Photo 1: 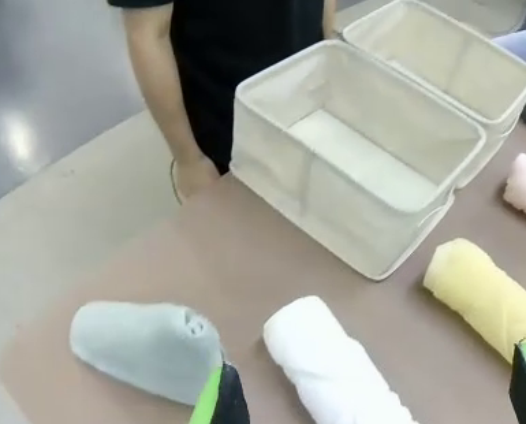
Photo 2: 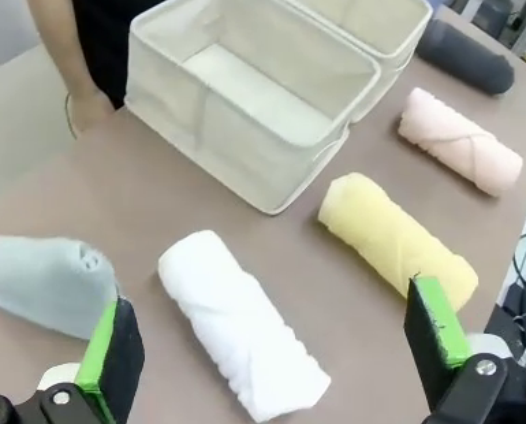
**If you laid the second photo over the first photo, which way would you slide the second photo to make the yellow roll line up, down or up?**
Down

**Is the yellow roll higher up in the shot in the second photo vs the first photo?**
Yes

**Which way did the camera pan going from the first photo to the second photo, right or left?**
Right

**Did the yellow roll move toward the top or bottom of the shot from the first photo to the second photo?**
Top

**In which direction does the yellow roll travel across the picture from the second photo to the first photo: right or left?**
Right

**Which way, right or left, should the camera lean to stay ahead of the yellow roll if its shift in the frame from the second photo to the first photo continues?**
Right

